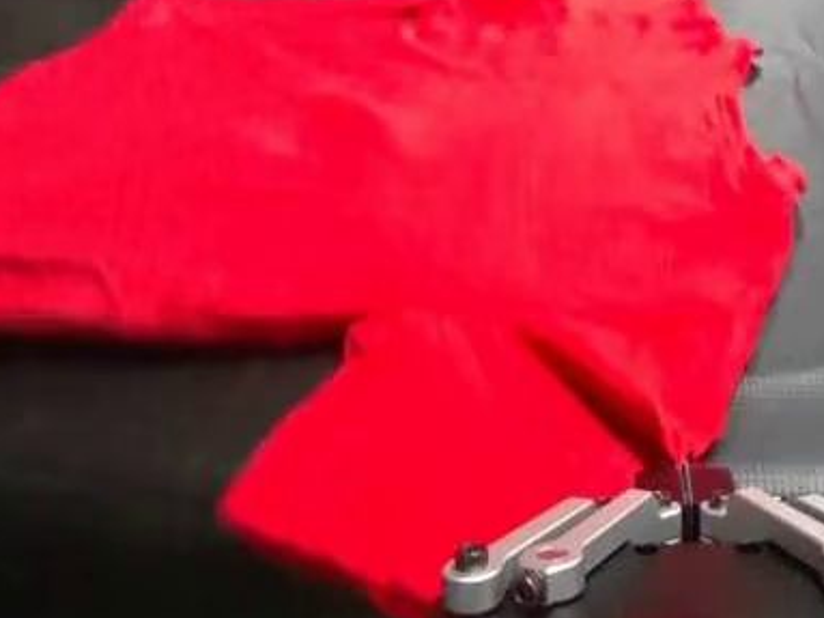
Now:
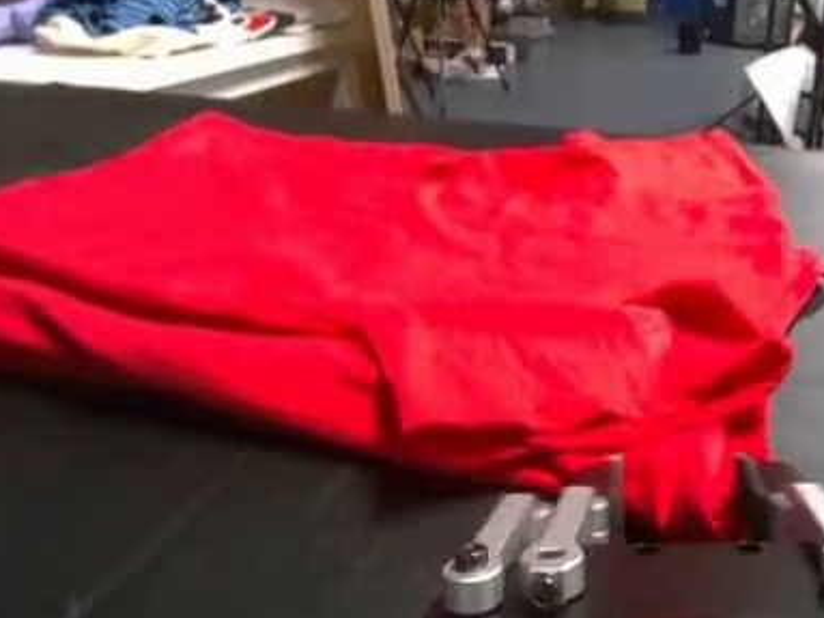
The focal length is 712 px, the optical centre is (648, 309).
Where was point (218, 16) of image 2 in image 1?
out of view
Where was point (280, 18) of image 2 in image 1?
out of view
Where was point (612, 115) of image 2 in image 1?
out of view
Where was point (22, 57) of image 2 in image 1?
out of view
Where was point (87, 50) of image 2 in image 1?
out of view
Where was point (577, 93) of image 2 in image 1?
out of view
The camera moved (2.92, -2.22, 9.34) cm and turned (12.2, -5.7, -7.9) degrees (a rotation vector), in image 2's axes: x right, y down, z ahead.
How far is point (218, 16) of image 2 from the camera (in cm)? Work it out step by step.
Match in image 1: out of view, so can't triangulate
Depth ≈ 100.1 cm
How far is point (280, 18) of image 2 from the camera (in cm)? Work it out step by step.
Match in image 1: out of view, so can't triangulate
Depth ≈ 107.3 cm
